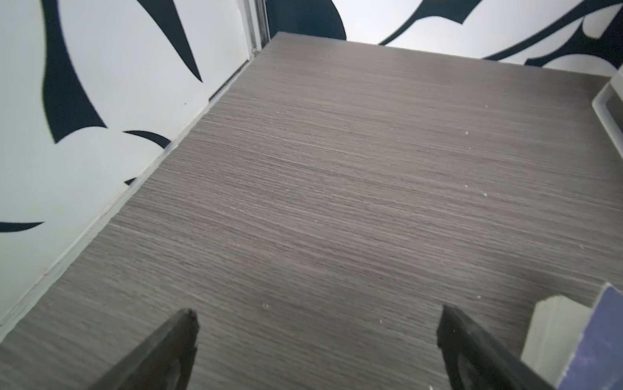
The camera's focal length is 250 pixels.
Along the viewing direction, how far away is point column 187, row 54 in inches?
~12.8 inches
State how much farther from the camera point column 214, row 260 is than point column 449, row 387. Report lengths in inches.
~1.8 inches
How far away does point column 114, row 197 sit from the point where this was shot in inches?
~10.8 inches
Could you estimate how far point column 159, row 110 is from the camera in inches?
~12.0 inches
